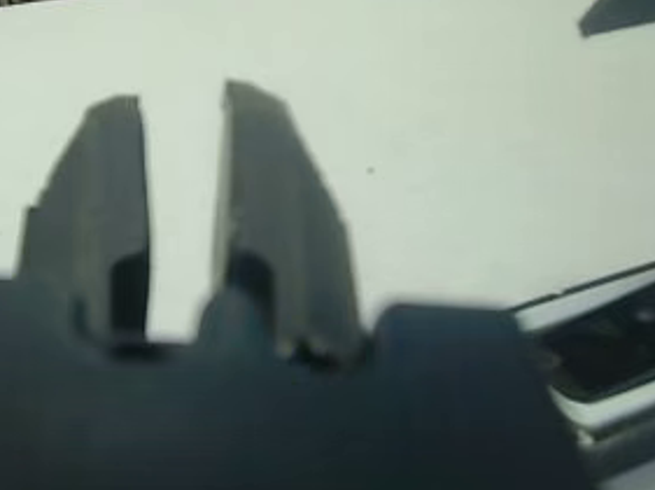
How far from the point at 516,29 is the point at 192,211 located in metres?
0.327

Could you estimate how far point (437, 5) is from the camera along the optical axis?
1.898 ft

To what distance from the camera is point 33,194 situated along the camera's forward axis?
1.044 feet

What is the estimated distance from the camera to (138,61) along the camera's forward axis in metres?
0.470

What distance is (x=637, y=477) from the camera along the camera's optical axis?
21.9 centimetres

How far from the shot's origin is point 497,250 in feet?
0.990

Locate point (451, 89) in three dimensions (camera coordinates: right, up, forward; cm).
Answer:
(7.4, 9.5, 43.5)

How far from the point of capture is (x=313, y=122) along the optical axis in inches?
15.52

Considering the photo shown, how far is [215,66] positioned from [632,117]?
0.247 m

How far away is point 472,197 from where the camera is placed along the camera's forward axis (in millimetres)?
334

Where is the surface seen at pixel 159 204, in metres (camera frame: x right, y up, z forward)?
(-0.078, 0.018, 0.317)

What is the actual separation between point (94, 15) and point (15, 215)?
31.7 centimetres

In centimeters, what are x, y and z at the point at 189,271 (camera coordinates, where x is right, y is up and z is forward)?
(-5.5, -1.1, 27.7)

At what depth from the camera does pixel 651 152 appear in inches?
14.76

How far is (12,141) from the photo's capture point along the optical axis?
0.362 metres
